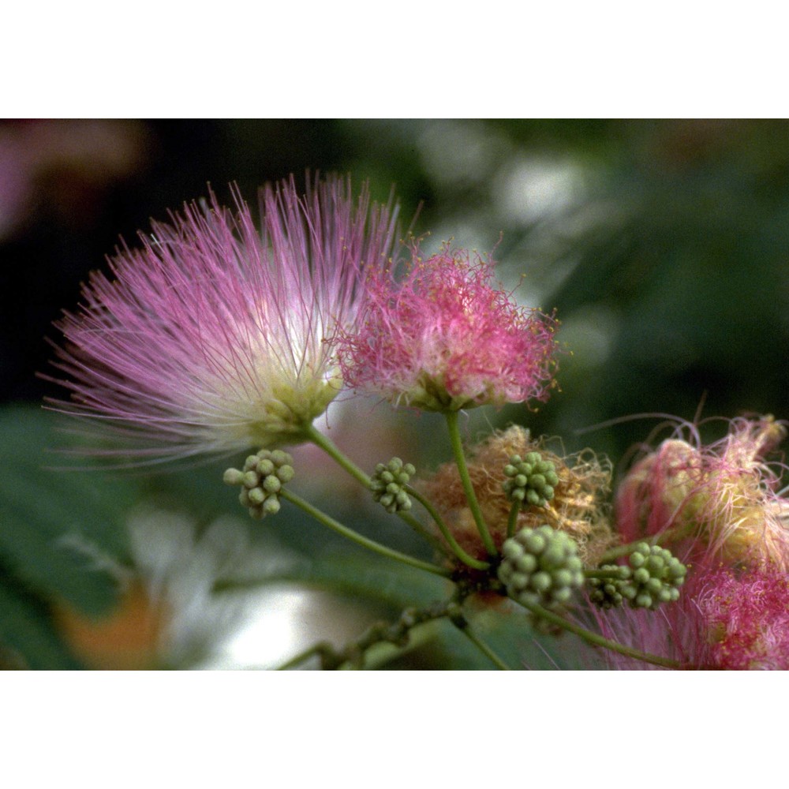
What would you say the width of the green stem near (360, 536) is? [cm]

0.1 centimetres.

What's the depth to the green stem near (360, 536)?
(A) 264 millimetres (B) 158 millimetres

B

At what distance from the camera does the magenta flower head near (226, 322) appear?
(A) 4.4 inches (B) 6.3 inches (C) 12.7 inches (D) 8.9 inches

B

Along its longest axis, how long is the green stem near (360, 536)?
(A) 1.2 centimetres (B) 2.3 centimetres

B

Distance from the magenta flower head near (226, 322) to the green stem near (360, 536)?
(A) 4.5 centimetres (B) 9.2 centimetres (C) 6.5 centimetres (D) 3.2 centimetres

D

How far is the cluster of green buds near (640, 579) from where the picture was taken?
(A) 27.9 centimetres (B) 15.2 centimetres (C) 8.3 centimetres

B

